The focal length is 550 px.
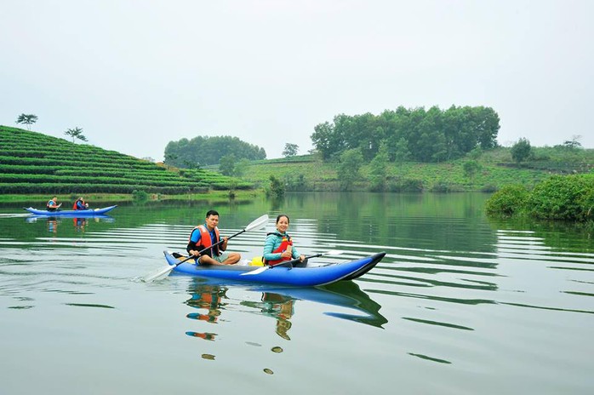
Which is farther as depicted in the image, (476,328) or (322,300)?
(322,300)

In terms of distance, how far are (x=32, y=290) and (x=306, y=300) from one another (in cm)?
527

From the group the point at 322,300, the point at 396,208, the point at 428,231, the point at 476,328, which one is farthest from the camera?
the point at 396,208

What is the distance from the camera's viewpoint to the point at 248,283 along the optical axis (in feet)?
36.9

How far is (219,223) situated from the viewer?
27156 millimetres

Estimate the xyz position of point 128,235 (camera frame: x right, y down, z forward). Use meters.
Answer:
(-6.41, 1.44, 20.84)

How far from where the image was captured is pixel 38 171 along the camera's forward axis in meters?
57.7

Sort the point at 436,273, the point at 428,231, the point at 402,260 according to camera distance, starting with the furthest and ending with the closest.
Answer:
1. the point at 428,231
2. the point at 402,260
3. the point at 436,273

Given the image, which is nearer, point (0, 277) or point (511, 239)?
point (0, 277)

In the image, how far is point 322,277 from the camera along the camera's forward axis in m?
10.6

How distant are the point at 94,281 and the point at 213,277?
96.2 inches

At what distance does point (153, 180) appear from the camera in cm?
6331

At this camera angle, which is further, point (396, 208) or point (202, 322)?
point (396, 208)

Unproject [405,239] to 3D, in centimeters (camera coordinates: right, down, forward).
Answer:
(387, 150, 1961)

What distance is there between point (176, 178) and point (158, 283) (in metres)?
58.6

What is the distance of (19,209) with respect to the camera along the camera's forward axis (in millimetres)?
36969

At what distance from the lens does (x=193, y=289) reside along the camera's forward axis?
35.7ft

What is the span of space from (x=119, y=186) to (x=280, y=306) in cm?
5169

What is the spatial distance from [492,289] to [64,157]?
63812 mm

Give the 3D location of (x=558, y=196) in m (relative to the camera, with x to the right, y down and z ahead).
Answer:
(12.02, -0.06, 25.25)

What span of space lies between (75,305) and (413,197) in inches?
2202

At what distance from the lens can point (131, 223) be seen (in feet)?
87.0

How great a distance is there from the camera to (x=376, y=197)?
66312 millimetres
